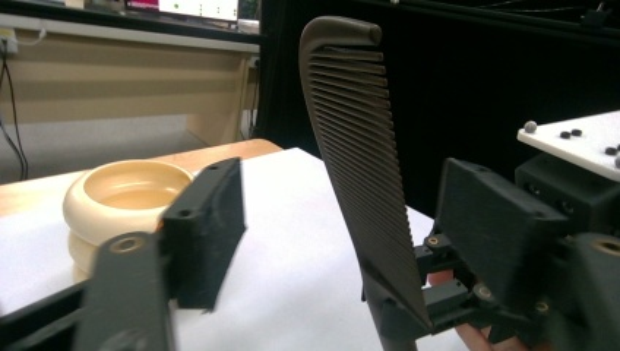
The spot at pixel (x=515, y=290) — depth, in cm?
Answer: 8.7 centimeters
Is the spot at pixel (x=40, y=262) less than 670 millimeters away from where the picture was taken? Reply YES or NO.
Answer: YES
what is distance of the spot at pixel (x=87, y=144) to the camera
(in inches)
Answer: 72.4 inches
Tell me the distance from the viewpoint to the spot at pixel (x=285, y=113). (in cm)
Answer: 153.9 centimeters
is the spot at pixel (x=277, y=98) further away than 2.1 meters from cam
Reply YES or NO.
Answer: NO
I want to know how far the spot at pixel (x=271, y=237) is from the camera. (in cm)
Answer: 38.5 centimeters
